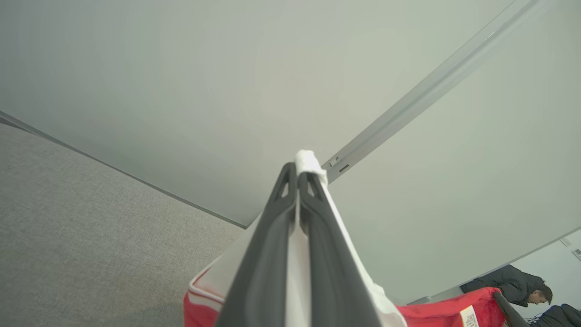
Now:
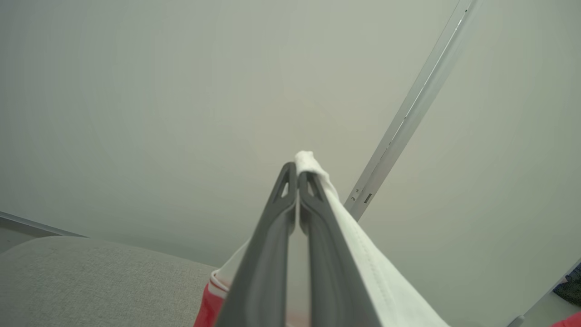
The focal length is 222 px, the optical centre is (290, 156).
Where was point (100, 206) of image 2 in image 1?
[48, 95]
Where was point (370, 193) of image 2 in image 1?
[348, 164]
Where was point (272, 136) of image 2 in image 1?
[268, 73]
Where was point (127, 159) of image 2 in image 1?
[88, 47]
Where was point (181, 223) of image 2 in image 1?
[143, 139]
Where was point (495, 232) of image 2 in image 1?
[439, 229]
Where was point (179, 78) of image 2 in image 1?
out of view
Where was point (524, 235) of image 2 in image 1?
[460, 238]
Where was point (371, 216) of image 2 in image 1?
[342, 183]
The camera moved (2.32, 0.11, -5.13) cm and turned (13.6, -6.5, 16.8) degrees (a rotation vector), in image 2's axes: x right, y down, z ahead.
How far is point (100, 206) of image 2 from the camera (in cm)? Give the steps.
In image 1: (48, 95)
Lens distortion: too large to triangulate
Depth by eye ≈ 61.0 cm
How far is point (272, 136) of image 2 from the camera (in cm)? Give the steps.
In image 1: (268, 73)
Lens distortion: small
Without the rotation = (268, 73) rotated by (-13.6, 6.5, -16.8) degrees = (279, 135)
Parallax in x = 279 - 272 = 7 px, too small to triangulate
Depth by eye ≈ 58.9 cm
